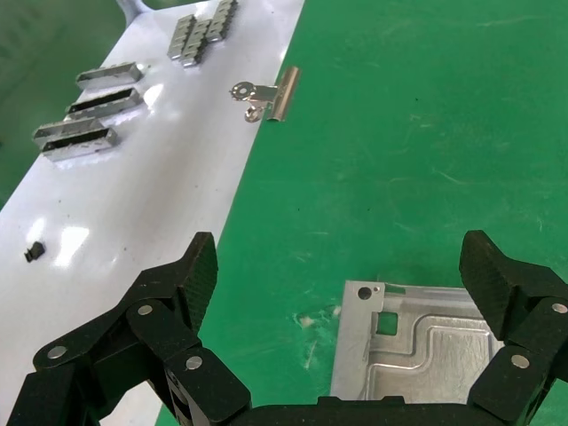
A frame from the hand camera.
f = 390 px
Operator: distance the surface at (298, 234) and the surface at (306, 195)
(A) 0.009 meters (B) 0.018 meters (C) 0.005 meters (D) 0.035 meters
Robot: D
Operator: What's the z-distance of the surface at (405, 215) from the camera?
(A) 1.416 meters (B) 0.811 meters (C) 0.266 meters (D) 0.465 meters
Robot: C
Operator: Report the depth value at the surface at (152, 176).
(A) 0.807 meters (B) 0.570 meters
Robot: B
Operator: From where this photo was taken, how far away is the surface at (457, 142)?
(A) 0.594 meters (B) 0.288 meters
Robot: B
Operator: Tell me how far into the scene the surface at (306, 195) sits, measured from the camera.
(A) 0.140 meters (B) 0.651 meters (C) 1.403 meters (D) 0.302 meters
Robot: D
Operator: Estimate how far from the lens the surface at (298, 234) is.
(A) 0.083 meters (B) 0.526 meters (C) 0.285 meters (D) 0.154 meters
Robot: C
Operator: Depth to the surface at (248, 338), please.
(A) 0.369 meters (B) 0.252 meters
Robot: B
Operator: Depth reading at the surface at (284, 115)?
(A) 0.235 meters (B) 0.361 meters
Robot: B
